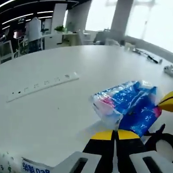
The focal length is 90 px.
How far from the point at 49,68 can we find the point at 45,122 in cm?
29.9

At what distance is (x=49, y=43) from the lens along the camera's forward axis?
2.443 meters

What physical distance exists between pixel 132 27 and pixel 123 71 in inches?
93.74

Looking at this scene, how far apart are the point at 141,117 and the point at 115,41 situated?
1954 millimetres

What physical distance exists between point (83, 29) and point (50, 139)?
4685 millimetres

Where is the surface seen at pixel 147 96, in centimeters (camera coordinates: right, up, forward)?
(12.0, -2.0, 15.4)

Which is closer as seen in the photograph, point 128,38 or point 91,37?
point 128,38

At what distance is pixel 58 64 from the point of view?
46.5 centimetres

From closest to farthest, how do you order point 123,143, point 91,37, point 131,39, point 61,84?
point 123,143
point 61,84
point 131,39
point 91,37

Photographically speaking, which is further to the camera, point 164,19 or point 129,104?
point 164,19

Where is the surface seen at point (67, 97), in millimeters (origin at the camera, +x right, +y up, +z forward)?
(-55, -29, 264)

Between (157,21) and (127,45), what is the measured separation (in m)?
1.475

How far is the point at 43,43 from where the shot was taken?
2.308m

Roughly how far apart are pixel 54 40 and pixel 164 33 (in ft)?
9.622

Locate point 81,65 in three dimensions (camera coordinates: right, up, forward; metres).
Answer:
(-0.027, 0.103, 0.456)

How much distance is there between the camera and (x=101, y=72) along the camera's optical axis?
0.403 meters

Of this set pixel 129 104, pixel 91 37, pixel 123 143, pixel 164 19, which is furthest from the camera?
pixel 91 37

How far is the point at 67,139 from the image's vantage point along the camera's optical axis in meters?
0.161

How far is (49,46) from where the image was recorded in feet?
8.120

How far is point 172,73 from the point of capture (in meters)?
0.468

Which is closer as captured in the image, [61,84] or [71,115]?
[71,115]

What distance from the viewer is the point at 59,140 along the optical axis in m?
0.158

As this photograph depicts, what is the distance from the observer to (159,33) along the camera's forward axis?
1383mm
